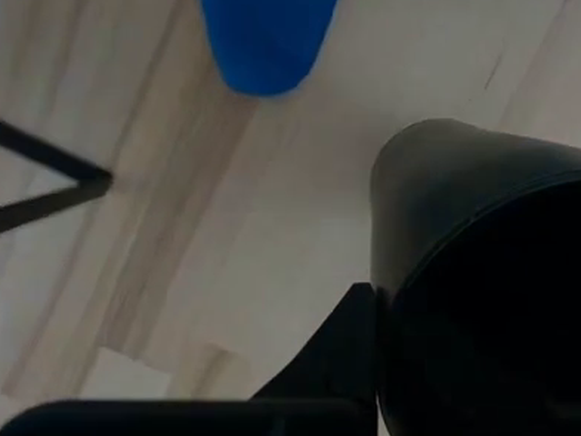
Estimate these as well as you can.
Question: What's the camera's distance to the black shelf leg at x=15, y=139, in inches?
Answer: 9.4 inches

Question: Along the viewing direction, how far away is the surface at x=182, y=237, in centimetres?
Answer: 24.9 centimetres

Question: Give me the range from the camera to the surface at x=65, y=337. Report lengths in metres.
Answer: 0.264 metres

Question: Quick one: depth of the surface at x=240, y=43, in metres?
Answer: 0.217 metres

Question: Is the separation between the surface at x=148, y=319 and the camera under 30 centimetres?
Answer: yes

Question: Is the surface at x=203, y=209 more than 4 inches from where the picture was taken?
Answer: yes

